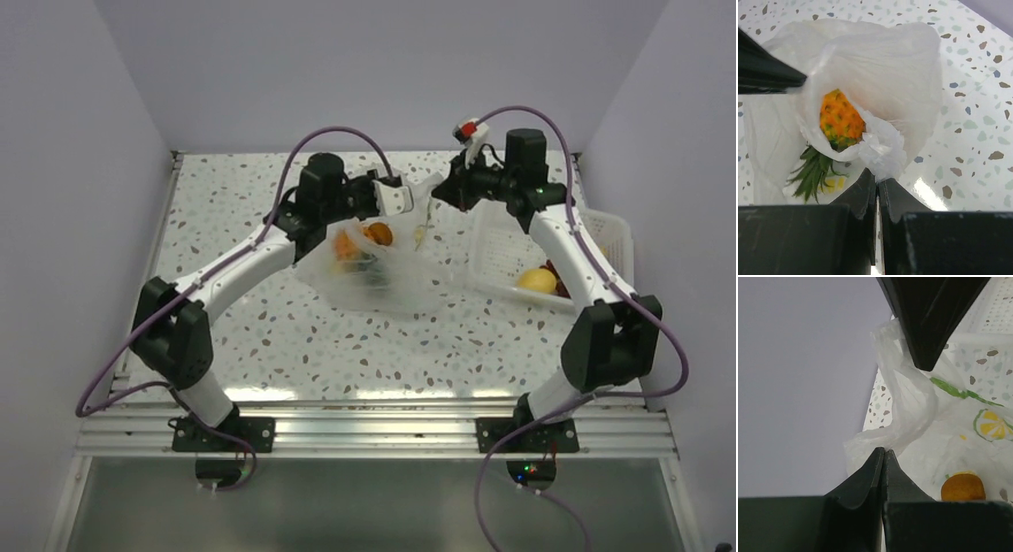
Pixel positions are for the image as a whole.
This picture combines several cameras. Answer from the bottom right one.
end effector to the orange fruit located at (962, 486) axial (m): 0.064
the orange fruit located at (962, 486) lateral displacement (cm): right: 10.9
